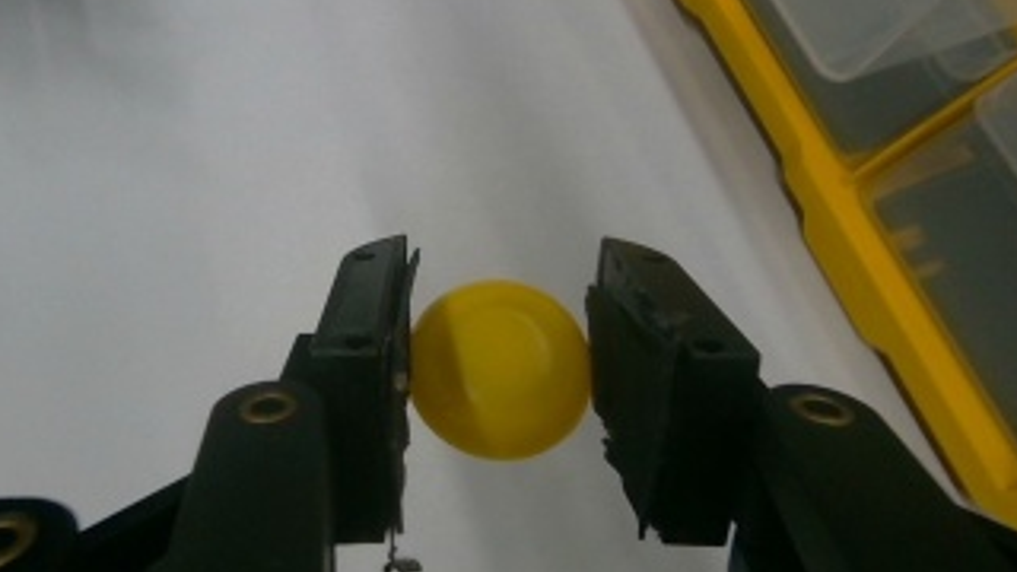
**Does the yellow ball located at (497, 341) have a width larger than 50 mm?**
no

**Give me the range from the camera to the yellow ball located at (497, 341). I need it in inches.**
around 3.4 in

